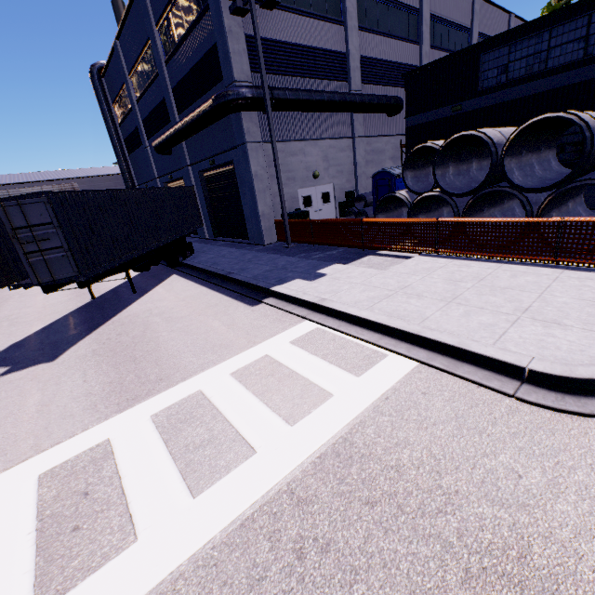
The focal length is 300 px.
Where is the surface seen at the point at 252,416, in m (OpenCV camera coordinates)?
(-0.66, 1.74, 4.37)

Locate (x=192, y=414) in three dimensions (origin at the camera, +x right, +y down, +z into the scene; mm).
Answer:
(-1614, 1800, 4590)

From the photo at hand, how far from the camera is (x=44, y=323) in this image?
974 cm

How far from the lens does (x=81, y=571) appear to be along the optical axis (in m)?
2.78

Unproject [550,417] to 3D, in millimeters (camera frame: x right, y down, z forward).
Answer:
(3070, 1459, 3605)

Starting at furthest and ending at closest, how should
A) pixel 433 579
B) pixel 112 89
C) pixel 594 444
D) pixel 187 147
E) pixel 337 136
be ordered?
pixel 112 89 > pixel 187 147 > pixel 337 136 > pixel 594 444 > pixel 433 579

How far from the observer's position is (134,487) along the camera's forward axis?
3.53 m

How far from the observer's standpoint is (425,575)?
2.40 m

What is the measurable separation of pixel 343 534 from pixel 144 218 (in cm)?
1265

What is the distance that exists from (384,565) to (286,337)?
14.0 ft

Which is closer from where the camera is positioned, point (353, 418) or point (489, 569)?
point (489, 569)

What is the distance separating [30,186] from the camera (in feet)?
144

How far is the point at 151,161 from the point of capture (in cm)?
2602

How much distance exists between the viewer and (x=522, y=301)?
19.3 feet

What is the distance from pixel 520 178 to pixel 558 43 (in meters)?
8.19

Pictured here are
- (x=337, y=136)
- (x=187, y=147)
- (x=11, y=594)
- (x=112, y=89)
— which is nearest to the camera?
(x=11, y=594)

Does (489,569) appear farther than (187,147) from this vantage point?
No

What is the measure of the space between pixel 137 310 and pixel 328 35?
1783cm

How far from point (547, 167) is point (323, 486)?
44.8 ft

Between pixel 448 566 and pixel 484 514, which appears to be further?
pixel 484 514

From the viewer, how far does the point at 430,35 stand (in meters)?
22.2

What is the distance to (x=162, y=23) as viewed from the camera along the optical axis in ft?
56.6

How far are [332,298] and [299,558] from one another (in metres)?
5.37
